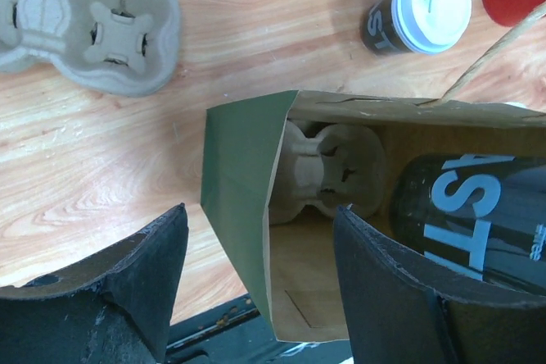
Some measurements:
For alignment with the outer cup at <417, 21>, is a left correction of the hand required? No.
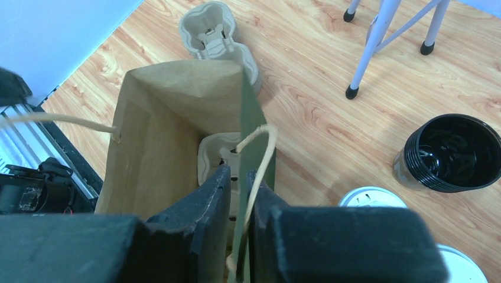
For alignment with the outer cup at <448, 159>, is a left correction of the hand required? No.
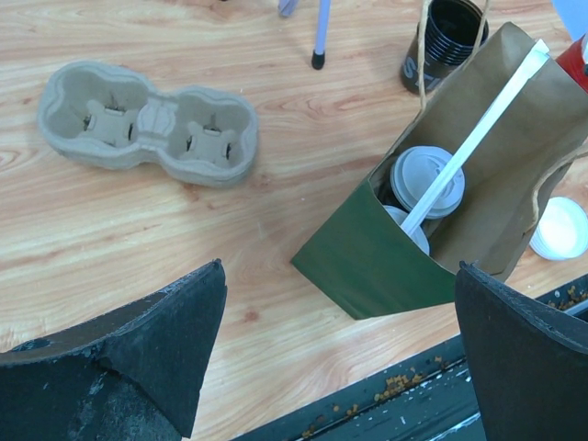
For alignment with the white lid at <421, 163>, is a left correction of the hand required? No.
